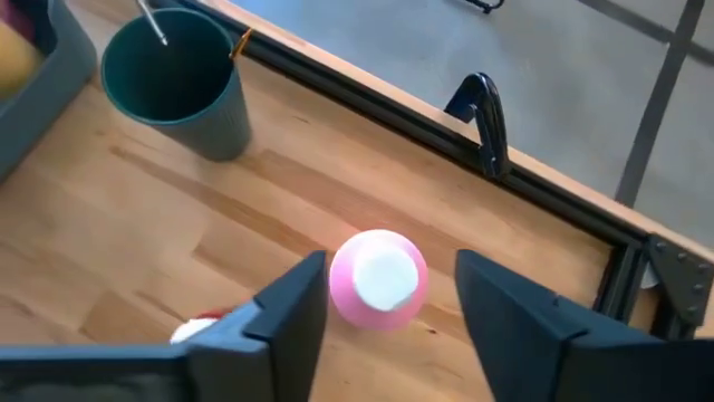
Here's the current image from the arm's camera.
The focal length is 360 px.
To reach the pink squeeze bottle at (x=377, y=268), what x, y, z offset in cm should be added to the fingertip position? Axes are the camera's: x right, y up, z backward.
(-0.5, -1.0, -4.3)
